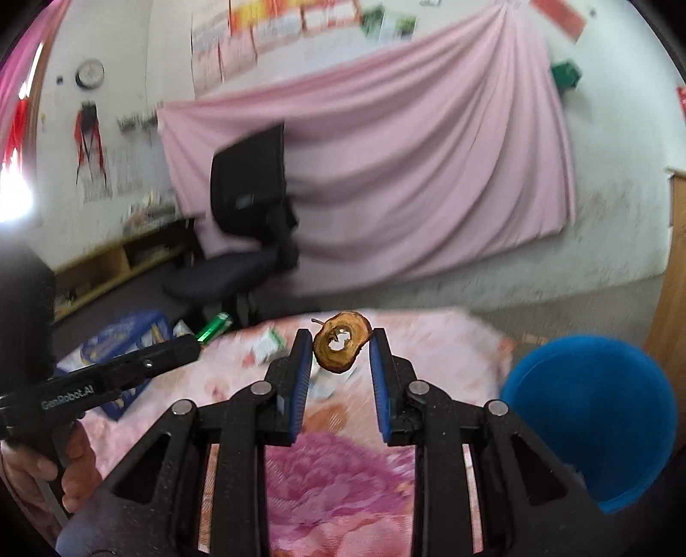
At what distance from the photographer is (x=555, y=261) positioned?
960 millimetres

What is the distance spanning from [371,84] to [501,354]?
101.2cm

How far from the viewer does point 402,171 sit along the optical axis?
95.4cm

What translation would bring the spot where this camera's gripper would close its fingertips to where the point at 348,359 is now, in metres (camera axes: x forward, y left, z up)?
(-0.015, -0.003, -0.002)

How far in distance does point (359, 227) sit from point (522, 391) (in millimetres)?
893

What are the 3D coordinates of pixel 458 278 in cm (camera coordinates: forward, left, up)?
(111.3, -54.7, -2.4)

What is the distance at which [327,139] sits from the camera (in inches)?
38.45

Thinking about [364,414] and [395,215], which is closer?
[364,414]

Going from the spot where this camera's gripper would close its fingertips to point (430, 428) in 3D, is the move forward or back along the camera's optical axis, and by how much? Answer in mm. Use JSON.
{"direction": "back", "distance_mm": 69}

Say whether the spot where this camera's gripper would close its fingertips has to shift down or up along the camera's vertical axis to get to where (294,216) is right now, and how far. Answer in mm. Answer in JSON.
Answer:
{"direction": "up", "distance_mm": 243}

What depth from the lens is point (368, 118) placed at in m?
0.908

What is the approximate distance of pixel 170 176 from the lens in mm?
1031

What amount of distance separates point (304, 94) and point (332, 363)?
3.631 ft

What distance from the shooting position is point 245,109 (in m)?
0.945

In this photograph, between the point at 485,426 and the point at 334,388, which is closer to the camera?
the point at 485,426

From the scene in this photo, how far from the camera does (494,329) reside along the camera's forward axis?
39.26 inches

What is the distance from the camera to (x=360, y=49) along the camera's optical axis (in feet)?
2.690

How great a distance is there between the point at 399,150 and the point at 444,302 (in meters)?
0.715

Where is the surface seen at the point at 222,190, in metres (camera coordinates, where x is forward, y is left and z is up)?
(1.044, 0.515, 0.363)

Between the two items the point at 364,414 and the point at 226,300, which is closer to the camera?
the point at 364,414

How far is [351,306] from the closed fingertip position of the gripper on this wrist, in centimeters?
116.2

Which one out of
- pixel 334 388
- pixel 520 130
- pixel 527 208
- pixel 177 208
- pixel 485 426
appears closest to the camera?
pixel 485 426

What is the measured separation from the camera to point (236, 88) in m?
0.977

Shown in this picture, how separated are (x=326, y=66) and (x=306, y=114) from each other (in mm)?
271

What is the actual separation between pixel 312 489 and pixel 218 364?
237 millimetres

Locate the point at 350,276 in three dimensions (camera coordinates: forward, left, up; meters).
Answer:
(1.139, -0.053, -0.014)

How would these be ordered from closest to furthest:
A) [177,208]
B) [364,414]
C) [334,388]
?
[364,414] → [334,388] → [177,208]
